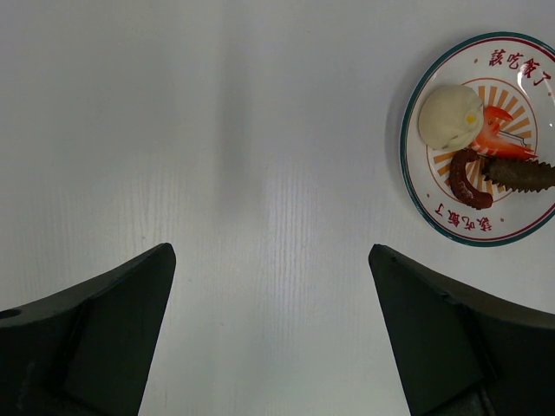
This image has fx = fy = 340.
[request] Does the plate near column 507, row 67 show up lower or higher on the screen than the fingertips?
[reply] higher
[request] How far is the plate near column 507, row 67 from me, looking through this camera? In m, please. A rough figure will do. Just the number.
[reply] 0.32
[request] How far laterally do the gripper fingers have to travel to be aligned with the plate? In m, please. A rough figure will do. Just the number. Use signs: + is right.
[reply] 0.22
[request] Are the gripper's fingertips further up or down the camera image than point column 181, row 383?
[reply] up
